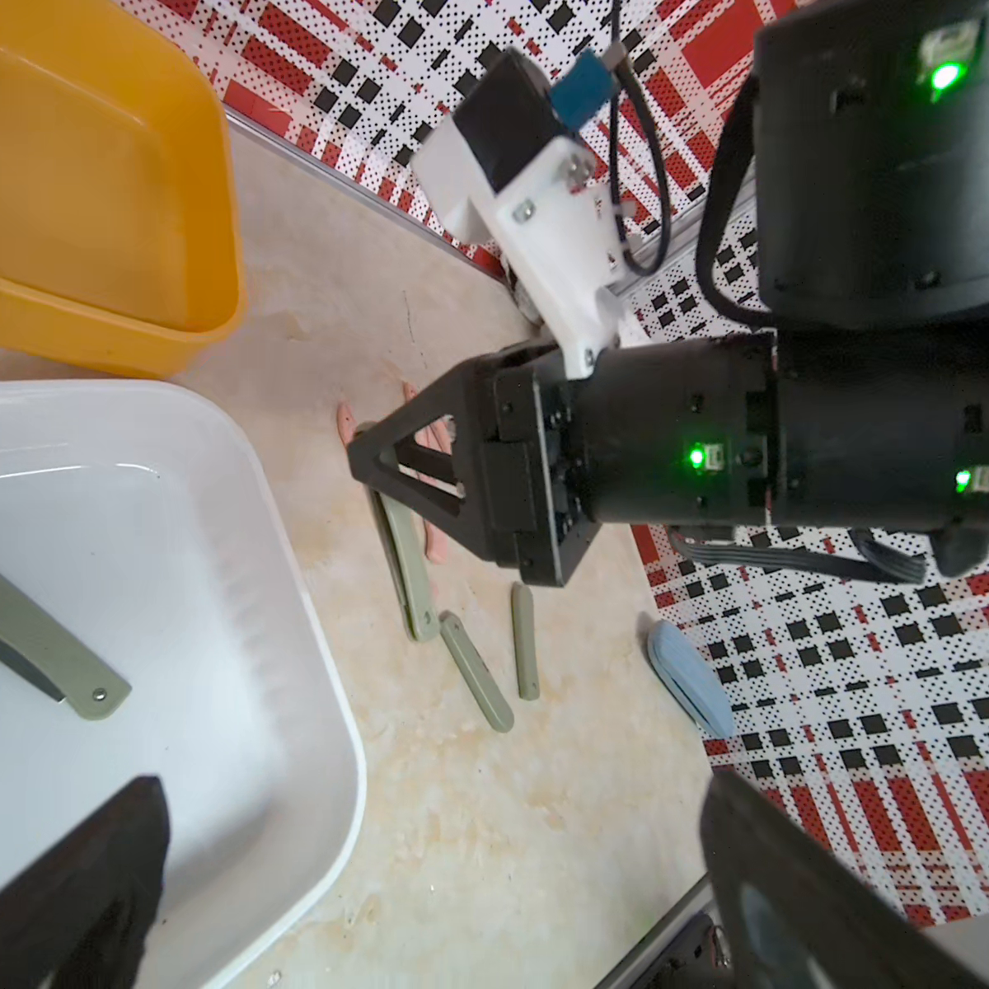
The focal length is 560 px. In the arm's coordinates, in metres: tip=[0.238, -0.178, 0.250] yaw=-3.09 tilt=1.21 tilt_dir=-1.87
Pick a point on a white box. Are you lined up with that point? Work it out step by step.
White box: pixel (63, 389)
Spot straight below the gripper: (62, 860)
Gap right in the picture ≈ -0.072 m
Gap up in the picture ≈ 0.169 m
Picture right, in the arm's axes = (cos(yaw), sin(yaw)) = (cos(-3.09), sin(-3.09)) = (-0.999, -0.052)
Picture up, in the arm's axes = (-sin(yaw), cos(yaw)) = (0.052, -0.999)
Move = gap right · picture right + gap up · picture up = -0.072 · (-0.999, -0.052) + 0.169 · (0.052, -0.999) = (0.081, -0.165) m
Goal = tip + move = (0.238, -0.178) + (0.081, -0.165) = (0.319, -0.343) m
Distance to move = √(0.081² + (-0.165)²) = 0.184 m
Lined up (within 0.02 m)? 0.184 ≥ 0.02, so no
